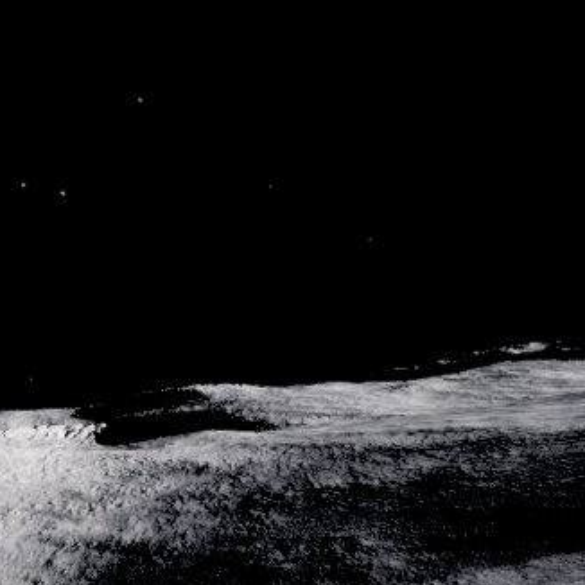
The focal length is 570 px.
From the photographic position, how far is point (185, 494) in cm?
7023

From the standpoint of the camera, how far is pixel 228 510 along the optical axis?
60.9 meters

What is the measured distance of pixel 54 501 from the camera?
69961 millimetres

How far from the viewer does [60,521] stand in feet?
207

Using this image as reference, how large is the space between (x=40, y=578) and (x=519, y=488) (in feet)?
138

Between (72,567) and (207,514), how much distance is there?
1456cm

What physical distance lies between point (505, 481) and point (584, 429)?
2482 centimetres

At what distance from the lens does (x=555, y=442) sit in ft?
195

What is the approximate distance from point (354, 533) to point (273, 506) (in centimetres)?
1741

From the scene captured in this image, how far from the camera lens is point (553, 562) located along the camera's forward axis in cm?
2636

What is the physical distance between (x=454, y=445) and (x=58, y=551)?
158 feet

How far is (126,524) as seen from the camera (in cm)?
6085

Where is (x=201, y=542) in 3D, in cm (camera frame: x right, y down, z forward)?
(-852, 2410, 5215)

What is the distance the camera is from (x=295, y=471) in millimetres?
75079

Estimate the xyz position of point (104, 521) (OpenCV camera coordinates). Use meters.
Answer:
(-20.58, 25.93, 62.56)

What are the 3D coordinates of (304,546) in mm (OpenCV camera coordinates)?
(957, 20981, 43973)

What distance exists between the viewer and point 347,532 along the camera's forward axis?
4476 cm
